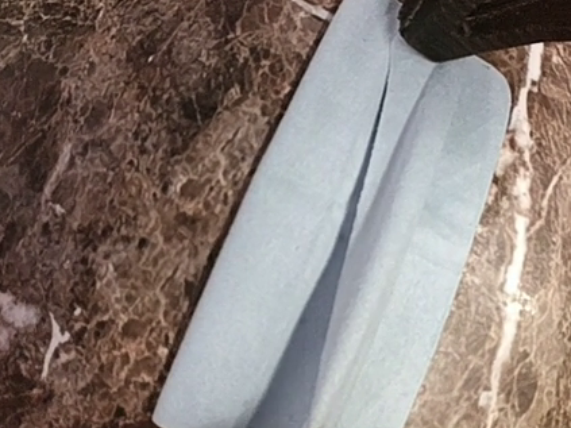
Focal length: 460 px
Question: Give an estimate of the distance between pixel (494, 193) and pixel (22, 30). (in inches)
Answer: 6.2

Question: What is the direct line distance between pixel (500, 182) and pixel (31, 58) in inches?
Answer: 5.9

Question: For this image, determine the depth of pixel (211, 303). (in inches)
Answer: 4.5

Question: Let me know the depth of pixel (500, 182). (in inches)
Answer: 5.1

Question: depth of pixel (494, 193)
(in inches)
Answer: 5.0

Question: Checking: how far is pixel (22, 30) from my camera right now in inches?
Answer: 5.0

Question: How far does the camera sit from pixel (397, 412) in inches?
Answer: 4.5

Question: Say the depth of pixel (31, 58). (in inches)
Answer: 5.0

